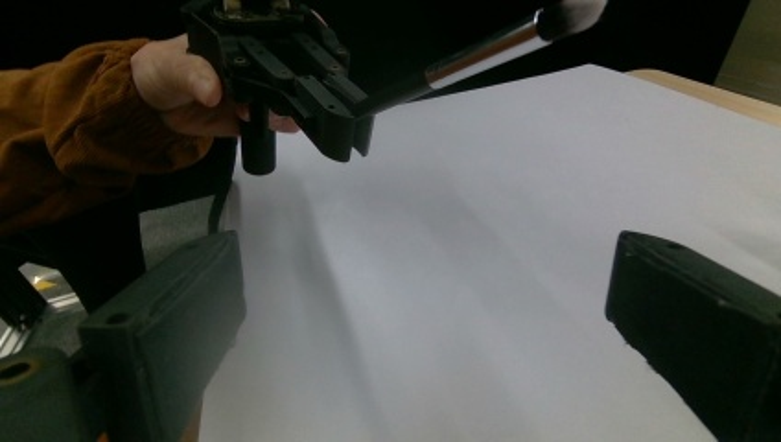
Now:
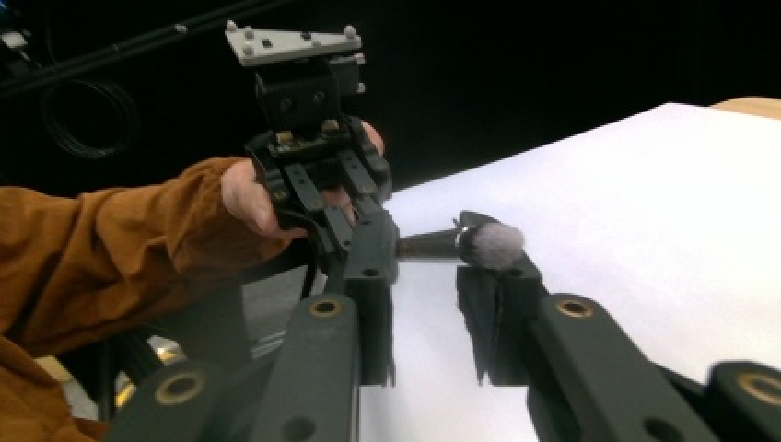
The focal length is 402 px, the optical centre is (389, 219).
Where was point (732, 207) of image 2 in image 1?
[635, 164]
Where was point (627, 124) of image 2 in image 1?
[553, 78]
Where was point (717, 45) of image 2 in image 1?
[633, 18]
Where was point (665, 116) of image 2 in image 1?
[586, 76]
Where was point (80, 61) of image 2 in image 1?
out of view
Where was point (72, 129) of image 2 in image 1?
out of view
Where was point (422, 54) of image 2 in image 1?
out of view
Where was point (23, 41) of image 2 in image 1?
out of view
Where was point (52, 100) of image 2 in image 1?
out of view
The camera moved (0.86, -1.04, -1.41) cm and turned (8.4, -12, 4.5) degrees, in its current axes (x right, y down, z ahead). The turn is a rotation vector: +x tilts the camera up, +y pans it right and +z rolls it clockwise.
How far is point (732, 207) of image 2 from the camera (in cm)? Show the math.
In image 1: (635, 164)
Lens distortion: small
Without the rotation = (635, 164) rotated by (-8.4, 12, -4.5) degrees = (761, 193)
Shift in x = 761 - 732 = 29 px
Pixels from centre = 761 - 389 = 372 px
Depth = (focal length · move right - pixels from centre · move ahead) / shift = (402 · 0.86 - 372 · (-1.41)) / 29 = (345.72 - (-524.52)) / 29 = 870.24 / 29 = 30.0 cm
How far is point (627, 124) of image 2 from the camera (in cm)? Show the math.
In image 1: (553, 78)
Lens distortion: small
Without the rotation = (553, 78) rotated by (-8.4, 12, -4.5) degrees = (641, 113)
Shift in x = 641 - 627 = 14 px
Pixels from centre = 641 - 389 = 252 px
Depth = (focal length · move right - pixels from centre · move ahead) / shift = (402 · 0.86 - 252 · (-1.41)) / 14 = (345.72 - (-355.32)) / 14 = 701.04 / 14 = 50.1 cm
